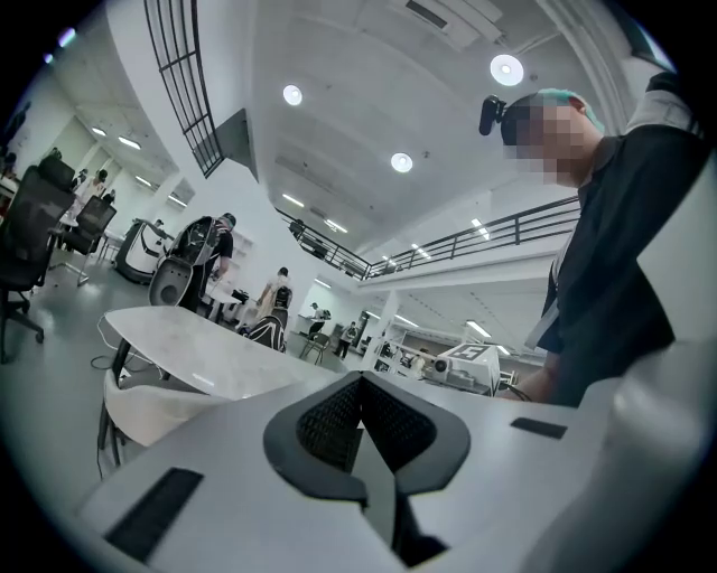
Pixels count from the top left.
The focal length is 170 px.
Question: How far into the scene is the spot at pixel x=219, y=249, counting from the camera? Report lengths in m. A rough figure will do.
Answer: 1.3 m

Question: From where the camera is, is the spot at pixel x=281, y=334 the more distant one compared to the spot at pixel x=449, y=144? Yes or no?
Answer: no

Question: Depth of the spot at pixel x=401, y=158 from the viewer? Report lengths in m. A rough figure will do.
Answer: 3.2 m

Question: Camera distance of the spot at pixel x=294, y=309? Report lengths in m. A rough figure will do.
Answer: 4.2 m

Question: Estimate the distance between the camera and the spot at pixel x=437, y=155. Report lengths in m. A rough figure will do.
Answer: 3.2 m

